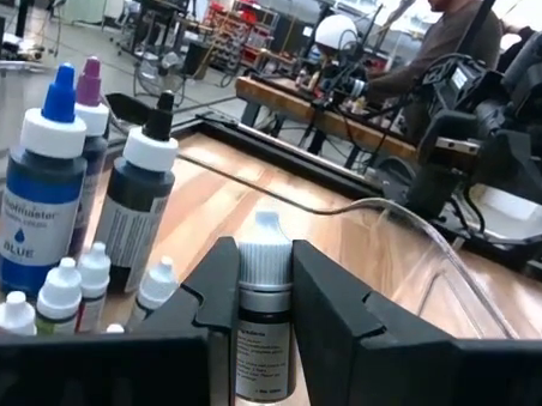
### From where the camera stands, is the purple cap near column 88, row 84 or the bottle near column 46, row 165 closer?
bottle

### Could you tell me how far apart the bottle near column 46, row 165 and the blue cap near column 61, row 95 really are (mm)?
31

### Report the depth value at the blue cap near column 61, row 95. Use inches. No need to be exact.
7

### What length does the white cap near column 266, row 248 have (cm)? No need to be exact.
2

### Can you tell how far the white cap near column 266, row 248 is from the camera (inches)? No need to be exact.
4

